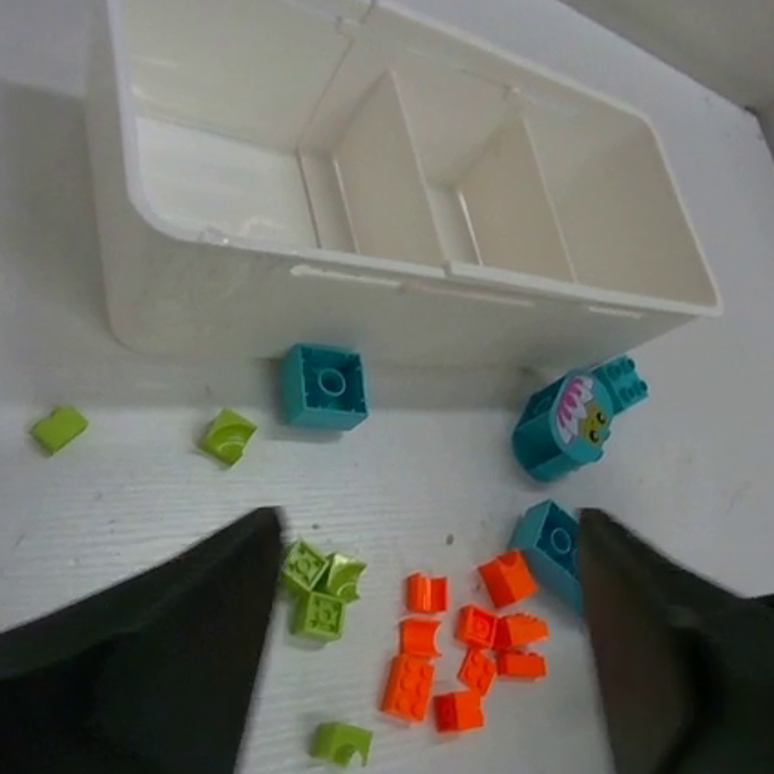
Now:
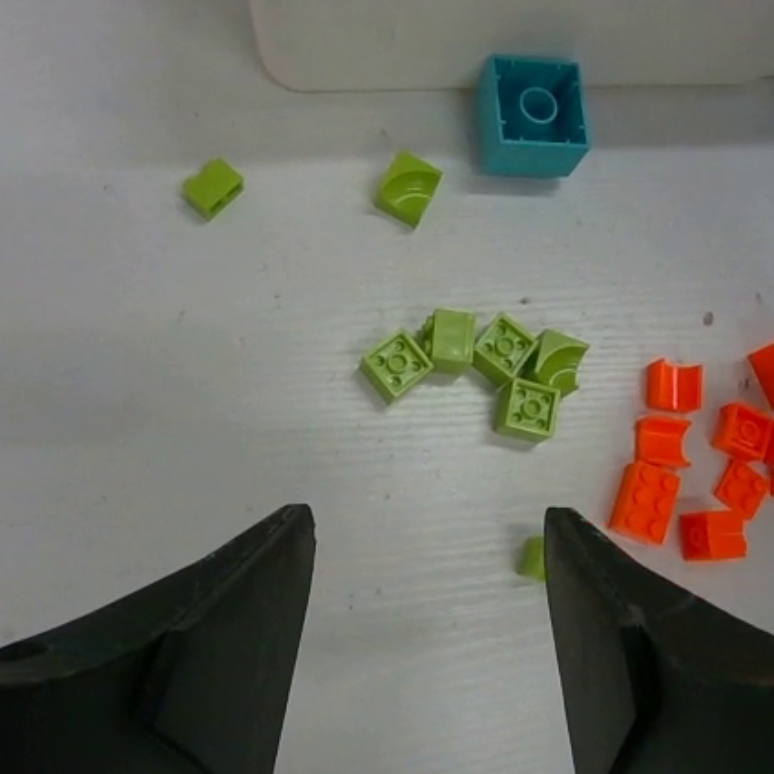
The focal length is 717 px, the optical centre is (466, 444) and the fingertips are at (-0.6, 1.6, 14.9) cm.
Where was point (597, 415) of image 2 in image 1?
[371, 617]
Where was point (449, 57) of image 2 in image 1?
[266, 341]
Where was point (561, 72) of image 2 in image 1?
[348, 359]
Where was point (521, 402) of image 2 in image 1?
[316, 611]
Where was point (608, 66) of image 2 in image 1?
[380, 355]
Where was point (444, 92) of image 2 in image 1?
[258, 360]
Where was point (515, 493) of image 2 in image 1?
[308, 686]
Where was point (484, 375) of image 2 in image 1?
[285, 588]
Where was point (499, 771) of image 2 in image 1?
out of view
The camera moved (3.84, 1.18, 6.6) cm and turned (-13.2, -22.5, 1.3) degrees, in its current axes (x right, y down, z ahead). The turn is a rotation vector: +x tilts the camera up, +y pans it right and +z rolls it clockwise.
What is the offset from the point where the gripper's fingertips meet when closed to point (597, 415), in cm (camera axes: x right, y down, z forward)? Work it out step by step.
In image 1: (371, 617)
Lens distortion: small
Without the rotation = (371, 617) rotated by (13.2, 22.5, -1.3) degrees = (660, 448)
Shift in x = 660 − 597 = 63 px
Pixels from centre = 660 − 466 = 194 px
Depth = (focal length × move right − pixels from centre × move ahead) / shift = (717 × 3.84 − 194 × 6.6) / 63 = (2753.28 − 1280.4) / 63 = 1472.88 / 63 = 23.4 cm
Right of the camera = (x − centre x) × depth / focal length = (597 − 466) × 23.4 / 717 = 4.3 cm
Down from the camera = (y − centre y) × depth / focal length = (415 − 444) × 23.4 / 717 = -0.9 cm
Offset = (right, down, depth) − fingertips = (4.3, -0.9, 23.4) − (-0.6, 1.6, 14.9) = (4.9, -2.5, 8.5) cm
Between the fingers? no
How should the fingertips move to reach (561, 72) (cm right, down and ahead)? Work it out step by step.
In image 1: (348, 359)
Lens distortion: small
Without the rotation = (348, 359) rotated by (13.2, 22.5, -1.3) degrees = (632, 179)
Shift in y = 179 − 72 = 107 px
Pixels from centre = 179 − 444 = -265 px
Depth = (focal length × move down − pixels from centre × move ahead) / shift = (717 × 1.18 − (-265) × 6.6) / 107 = (846.06 − (-1749)) / 107 = 2595.06 / 107 = 24.3 cm
Right of the camera ≈ 3.3 cm
Down from the camera ≈ -12.8 cm
Offset = (right, down, depth) − fingertips = (3.3, -12.8, 24.3) − (-0.6, 1.6, 14.9) = (3.9, -14.4, 9.4) cm
Between the fingers? no
